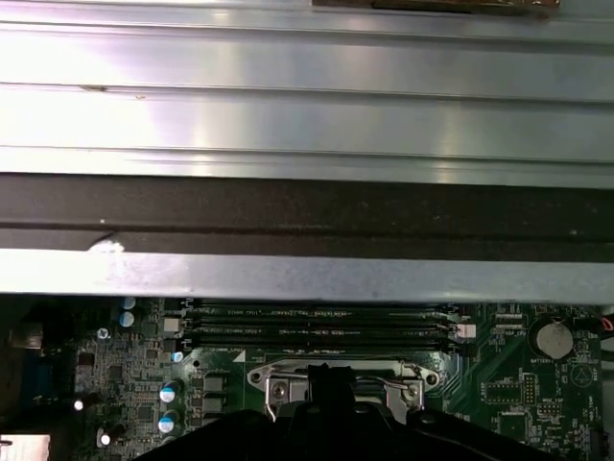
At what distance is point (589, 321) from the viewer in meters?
0.206

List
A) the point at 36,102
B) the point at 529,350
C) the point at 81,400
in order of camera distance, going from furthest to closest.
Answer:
the point at 36,102 > the point at 529,350 > the point at 81,400

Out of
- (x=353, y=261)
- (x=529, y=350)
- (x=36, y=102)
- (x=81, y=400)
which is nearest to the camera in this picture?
(x=353, y=261)

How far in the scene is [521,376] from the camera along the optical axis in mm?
206

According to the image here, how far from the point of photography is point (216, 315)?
202mm

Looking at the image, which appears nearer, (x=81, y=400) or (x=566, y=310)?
(x=81, y=400)

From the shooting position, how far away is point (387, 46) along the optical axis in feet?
0.804

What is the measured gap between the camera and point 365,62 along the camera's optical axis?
244 mm

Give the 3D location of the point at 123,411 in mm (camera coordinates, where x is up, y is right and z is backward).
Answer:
(-93, -97, -199)

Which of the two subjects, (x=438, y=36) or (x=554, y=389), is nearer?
(x=554, y=389)

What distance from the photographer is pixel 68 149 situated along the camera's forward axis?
237 mm

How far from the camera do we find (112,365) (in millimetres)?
200

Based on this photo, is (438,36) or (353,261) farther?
(438,36)

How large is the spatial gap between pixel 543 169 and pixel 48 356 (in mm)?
312

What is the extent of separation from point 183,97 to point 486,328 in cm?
22.8

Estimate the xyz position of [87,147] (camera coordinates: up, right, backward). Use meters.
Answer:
(0.056, -0.139, -0.238)

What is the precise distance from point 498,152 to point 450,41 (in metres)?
0.079

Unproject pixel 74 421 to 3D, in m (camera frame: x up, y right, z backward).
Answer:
(-0.094, -0.118, -0.190)

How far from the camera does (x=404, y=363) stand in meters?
0.202

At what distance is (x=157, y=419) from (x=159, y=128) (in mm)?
171

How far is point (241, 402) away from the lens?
201 millimetres

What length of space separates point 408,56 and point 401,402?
210mm

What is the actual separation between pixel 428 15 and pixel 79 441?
0.323 metres
